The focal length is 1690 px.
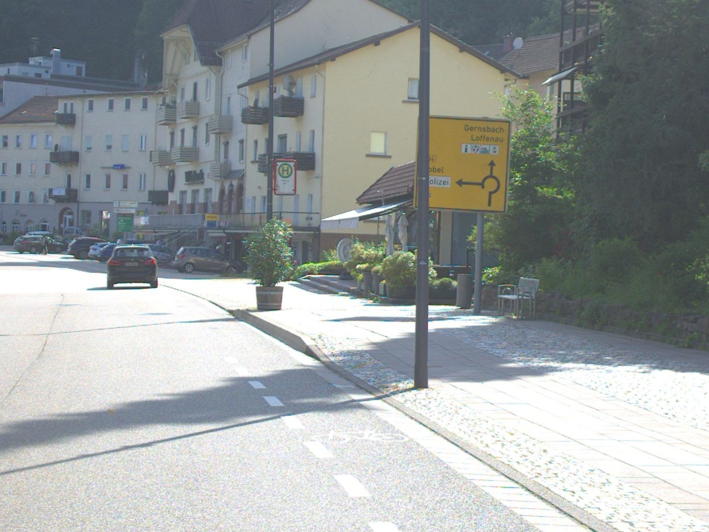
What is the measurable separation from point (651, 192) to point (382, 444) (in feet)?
71.6

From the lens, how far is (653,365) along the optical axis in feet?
69.2

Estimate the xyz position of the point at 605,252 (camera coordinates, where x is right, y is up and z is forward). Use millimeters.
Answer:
(4999, 267, 33632)

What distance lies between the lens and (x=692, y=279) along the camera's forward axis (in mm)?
27226

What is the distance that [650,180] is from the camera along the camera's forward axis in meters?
28.9

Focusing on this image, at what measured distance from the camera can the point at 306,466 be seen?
39.1ft

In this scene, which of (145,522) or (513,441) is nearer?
(145,522)

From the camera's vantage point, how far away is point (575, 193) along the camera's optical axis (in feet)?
124

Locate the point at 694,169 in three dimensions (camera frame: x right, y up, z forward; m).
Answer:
(5.95, 1.67, 29.48)

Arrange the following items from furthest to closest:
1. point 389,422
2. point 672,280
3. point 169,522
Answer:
point 672,280 > point 389,422 > point 169,522

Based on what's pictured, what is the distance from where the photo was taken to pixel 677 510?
1013 centimetres

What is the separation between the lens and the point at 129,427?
14327 mm

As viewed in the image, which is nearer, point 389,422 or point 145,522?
point 145,522

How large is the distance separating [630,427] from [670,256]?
14.7 metres

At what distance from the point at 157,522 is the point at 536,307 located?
79.7 ft

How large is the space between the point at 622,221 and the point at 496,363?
13.6 m

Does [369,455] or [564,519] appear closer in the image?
[564,519]

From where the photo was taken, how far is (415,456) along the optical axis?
40.8 ft

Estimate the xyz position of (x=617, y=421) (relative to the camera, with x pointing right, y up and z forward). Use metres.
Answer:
(2.41, -1.41, 15.48)

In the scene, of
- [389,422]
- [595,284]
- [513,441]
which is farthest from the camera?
[595,284]

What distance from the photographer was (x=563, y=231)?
128 feet

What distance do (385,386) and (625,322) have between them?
11.1 metres

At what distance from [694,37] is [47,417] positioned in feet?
59.1
